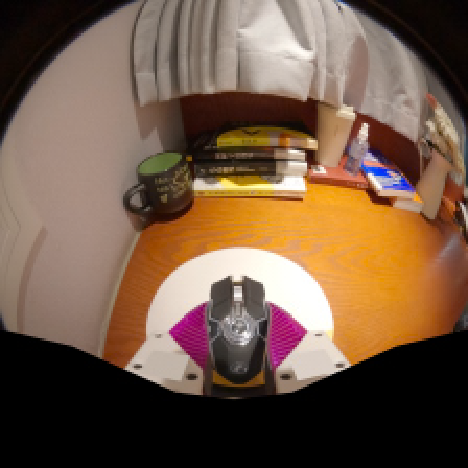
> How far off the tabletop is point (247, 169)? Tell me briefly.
Measured up from the tabletop, point (247, 169) is at 0.042m.
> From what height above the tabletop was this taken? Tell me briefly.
The camera is 0.219m above the tabletop.
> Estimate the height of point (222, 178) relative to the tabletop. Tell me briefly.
Point (222, 178) is 0.026m above the tabletop.
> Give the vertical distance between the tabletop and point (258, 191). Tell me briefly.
Relative to the tabletop, the height of point (258, 191) is 0.017m.
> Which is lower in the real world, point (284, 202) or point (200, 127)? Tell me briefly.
The one that's lower is point (284, 202).
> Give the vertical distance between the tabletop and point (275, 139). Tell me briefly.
Point (275, 139) is 0.090m above the tabletop.
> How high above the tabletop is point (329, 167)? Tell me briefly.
Measured up from the tabletop, point (329, 167) is at 0.026m.
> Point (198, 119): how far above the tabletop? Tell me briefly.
Measured up from the tabletop, point (198, 119) is at 0.101m.
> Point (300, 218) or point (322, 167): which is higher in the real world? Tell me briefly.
The one that's higher is point (322, 167).
